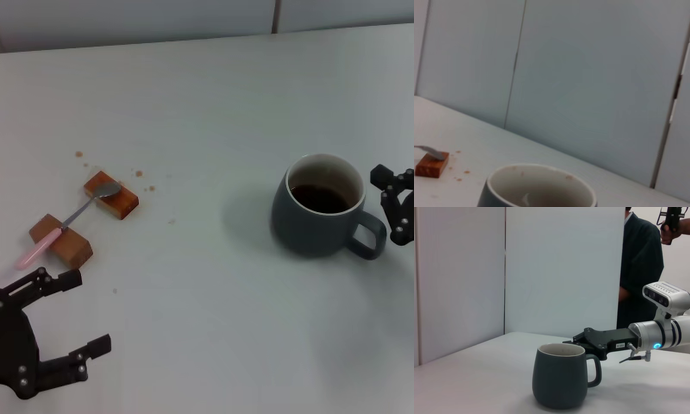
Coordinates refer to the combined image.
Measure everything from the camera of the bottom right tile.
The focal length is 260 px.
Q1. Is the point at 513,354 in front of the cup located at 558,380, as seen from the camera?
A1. nope

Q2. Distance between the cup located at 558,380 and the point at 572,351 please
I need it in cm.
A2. 6.8 centimeters

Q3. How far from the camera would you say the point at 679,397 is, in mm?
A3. 479 millimeters

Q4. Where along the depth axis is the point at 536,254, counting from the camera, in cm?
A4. 93.0 centimeters

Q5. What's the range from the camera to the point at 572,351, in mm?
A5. 461 millimeters

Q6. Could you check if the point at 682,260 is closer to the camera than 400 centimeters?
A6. yep

